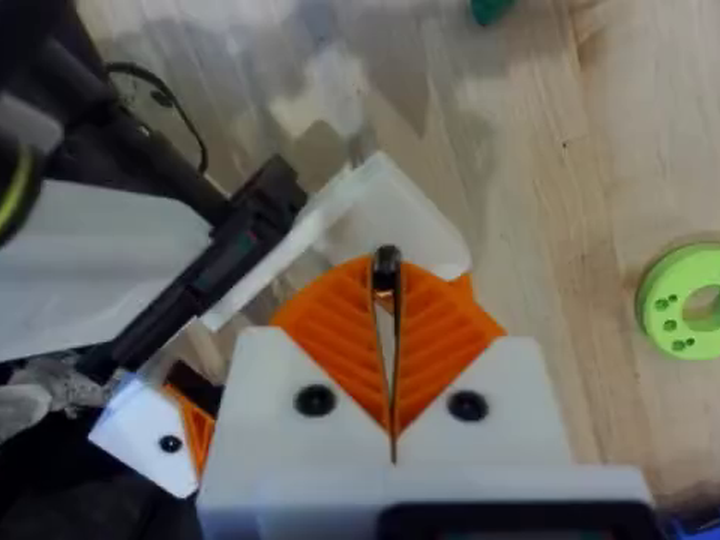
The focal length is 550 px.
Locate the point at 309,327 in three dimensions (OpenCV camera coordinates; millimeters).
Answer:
(-15, 18, 169)

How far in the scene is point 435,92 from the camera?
1.154 feet

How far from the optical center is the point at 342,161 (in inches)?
14.61

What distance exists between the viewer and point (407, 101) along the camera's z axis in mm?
355

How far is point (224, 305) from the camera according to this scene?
0.200 m

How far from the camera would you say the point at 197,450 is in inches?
9.64

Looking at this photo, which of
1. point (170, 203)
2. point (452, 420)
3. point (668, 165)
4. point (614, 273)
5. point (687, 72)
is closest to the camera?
point (452, 420)

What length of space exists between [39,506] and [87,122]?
1.864 metres

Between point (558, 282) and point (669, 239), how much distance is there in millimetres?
83

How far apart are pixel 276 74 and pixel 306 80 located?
19 millimetres

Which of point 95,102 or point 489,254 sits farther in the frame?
point 489,254

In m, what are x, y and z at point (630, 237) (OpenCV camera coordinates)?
(0.193, -0.023, 0.384)

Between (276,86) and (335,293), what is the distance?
22.0cm

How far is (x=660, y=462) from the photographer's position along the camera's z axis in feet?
1.510

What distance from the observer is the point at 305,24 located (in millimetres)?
340

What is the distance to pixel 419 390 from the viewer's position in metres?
0.138

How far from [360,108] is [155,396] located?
219 mm

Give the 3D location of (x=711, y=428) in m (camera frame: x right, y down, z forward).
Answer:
(0.292, 0.132, 0.445)

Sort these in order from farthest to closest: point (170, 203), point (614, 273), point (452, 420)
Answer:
1. point (614, 273)
2. point (170, 203)
3. point (452, 420)

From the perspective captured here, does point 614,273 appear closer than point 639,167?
No

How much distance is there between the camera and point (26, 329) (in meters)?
0.153

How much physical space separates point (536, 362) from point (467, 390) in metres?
0.022

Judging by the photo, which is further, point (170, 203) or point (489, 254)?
point (489, 254)
